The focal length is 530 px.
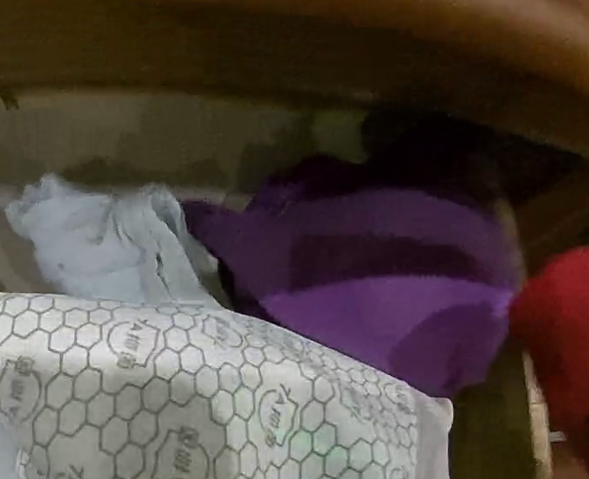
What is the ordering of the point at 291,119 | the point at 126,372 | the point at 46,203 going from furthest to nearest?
the point at 291,119, the point at 46,203, the point at 126,372

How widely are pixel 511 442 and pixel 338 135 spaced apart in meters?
0.207

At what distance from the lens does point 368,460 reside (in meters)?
0.092

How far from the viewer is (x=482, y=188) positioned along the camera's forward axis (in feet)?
0.876

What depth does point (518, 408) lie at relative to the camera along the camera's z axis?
0.225 m

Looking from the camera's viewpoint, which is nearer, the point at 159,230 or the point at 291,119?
the point at 159,230

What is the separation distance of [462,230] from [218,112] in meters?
0.163

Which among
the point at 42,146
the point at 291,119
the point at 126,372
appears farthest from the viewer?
the point at 291,119

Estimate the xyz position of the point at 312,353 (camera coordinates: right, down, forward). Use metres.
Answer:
(0.004, 0.024, 0.109)

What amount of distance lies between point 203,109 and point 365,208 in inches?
5.27

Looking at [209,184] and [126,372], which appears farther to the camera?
[209,184]

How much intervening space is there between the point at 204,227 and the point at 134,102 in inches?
4.43

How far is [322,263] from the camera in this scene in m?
0.218

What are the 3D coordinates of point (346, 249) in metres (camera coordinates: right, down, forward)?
(0.021, 0.004, 0.221)

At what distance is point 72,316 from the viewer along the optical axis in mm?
91

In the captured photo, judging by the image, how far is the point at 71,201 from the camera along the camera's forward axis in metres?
0.218

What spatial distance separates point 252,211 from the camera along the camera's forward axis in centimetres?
24.9

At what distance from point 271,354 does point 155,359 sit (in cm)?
2.3

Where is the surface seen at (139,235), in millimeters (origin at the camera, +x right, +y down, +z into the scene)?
(-64, -3, 216)

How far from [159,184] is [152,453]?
222mm

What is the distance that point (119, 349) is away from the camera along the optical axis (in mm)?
88

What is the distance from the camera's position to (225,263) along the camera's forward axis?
22.8 centimetres
